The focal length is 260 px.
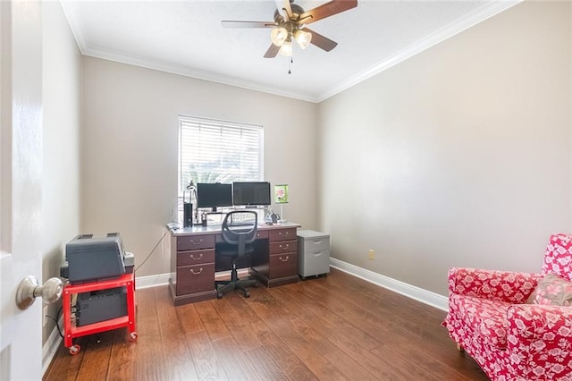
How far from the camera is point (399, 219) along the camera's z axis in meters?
3.10

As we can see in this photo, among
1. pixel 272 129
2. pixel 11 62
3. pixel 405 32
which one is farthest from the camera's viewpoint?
pixel 272 129

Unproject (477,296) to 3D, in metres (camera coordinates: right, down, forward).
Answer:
(1.39, 0.77, 1.89)

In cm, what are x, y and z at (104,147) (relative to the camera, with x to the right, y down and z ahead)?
(-211, -50, 302)

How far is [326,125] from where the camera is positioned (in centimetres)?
432

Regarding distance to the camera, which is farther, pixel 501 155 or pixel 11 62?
pixel 501 155

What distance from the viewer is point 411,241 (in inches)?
117

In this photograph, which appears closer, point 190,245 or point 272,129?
point 190,245

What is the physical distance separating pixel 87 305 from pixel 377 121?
3546 millimetres

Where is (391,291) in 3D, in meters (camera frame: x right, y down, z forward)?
(1.26, 1.21, 3.13)

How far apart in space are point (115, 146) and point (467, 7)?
3856 millimetres

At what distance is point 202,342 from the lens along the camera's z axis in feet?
6.90

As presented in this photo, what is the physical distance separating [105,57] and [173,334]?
3.08 metres

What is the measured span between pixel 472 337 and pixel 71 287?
2.85 metres

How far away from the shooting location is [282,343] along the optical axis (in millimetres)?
2076

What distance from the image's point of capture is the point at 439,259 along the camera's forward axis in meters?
2.70

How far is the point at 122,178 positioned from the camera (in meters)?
3.11

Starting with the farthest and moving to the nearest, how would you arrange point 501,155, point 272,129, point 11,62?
point 272,129
point 501,155
point 11,62

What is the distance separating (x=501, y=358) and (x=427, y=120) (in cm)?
220

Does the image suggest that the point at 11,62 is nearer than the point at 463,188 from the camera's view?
Yes

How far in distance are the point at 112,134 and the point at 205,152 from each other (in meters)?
1.09

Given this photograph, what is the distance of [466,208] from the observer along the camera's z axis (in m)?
2.48

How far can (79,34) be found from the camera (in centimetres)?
264
